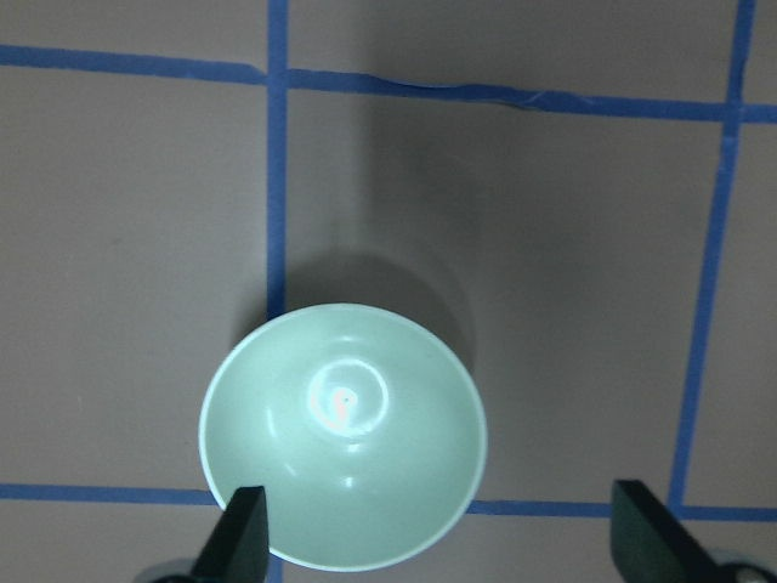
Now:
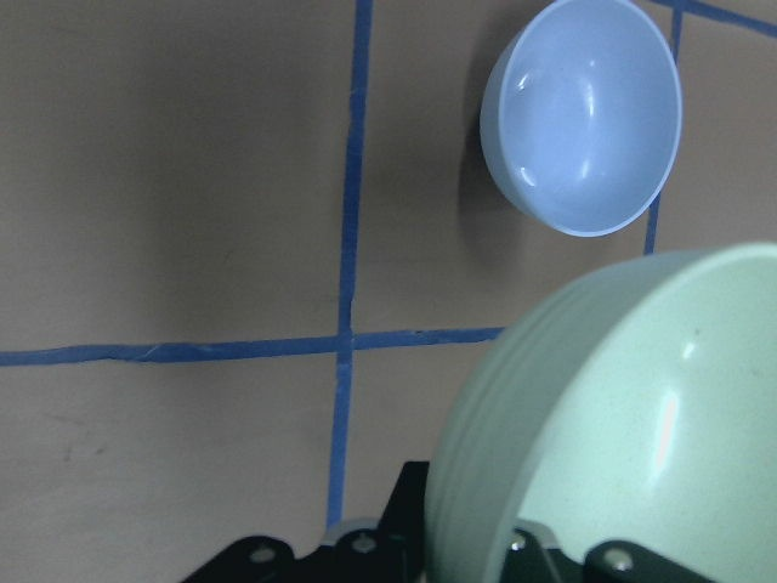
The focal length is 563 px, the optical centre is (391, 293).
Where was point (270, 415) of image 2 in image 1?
[643, 186]
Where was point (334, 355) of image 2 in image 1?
[719, 125]
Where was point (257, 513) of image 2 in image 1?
[619, 294]
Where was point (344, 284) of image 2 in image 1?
[739, 41]
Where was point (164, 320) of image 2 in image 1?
[552, 65]
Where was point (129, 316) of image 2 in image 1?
[520, 58]
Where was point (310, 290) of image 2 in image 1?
[701, 45]
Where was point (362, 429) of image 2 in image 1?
[741, 219]
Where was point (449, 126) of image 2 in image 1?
out of view
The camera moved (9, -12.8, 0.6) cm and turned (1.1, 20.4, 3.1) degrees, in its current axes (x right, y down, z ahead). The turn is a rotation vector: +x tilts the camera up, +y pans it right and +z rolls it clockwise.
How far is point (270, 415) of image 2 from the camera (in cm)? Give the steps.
In image 1: (643, 186)
Lens distortion: small
With the camera's turn undone = (643, 186) rotated by (-1.1, -20.4, -3.1) degrees = (422, 199)
Disparity in y = 199 - 415 = -216 px
Pixels from centre = 199 - 293 = -94 px
Depth = (focal length · move down - pixels from centre · move ahead) / disparity = (563 · (-12.8) - (-94) · 0.6) / (-216) = (-7206.4 - (-56.4)) / (-216) = -7150 / (-216) = 33.1 cm
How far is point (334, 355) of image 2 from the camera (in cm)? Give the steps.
In image 1: (719, 125)
Lens distortion: small
With the camera's turn undone = (719, 125) rotated by (-1.1, -20.4, -3.1) degrees = (480, 146)
Disparity in y = 146 - 355 = -209 px
Pixels from centre = 146 - 293 = -147 px
Depth = (focal length · move down - pixels from centre · move ahead) / disparity = (563 · (-12.8) - (-147) · 0.6) / (-209) = (-7206.4 - (-88.2)) / (-209) = -7118.2 / (-209) = 34.1 cm
